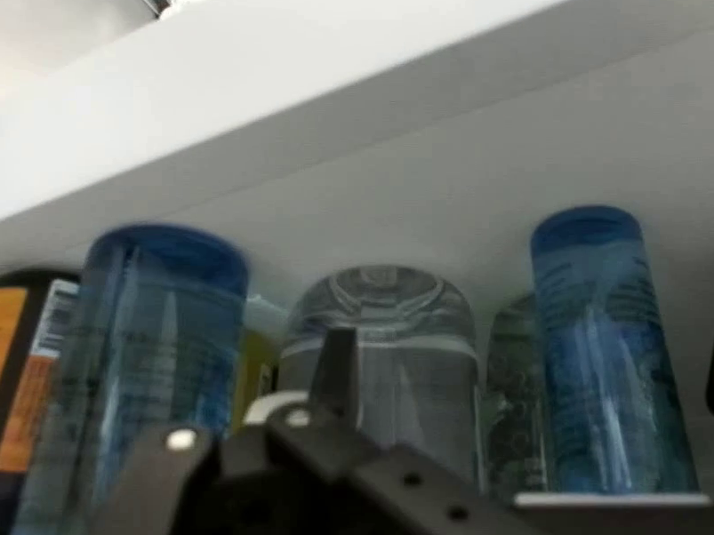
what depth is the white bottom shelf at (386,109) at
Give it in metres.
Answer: 0.145
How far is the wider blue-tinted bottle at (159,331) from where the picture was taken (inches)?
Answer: 6.9
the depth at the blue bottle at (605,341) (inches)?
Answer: 6.0
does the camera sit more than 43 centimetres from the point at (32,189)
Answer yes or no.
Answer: no
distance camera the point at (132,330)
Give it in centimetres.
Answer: 17.4
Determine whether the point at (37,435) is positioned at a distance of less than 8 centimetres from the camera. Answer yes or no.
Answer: no
